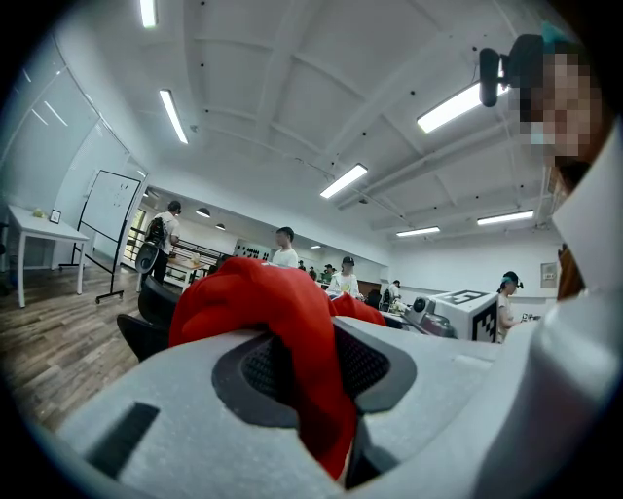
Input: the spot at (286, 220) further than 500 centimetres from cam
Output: No
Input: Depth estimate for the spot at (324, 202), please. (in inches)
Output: About 182.8 inches
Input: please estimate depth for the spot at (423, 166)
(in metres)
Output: About 2.267 metres
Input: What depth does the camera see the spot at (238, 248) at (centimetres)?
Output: About 594.3 centimetres
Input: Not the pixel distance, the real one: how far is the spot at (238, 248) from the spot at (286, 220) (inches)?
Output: About 125.0 inches
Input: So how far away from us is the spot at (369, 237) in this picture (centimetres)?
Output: About 534.6 centimetres
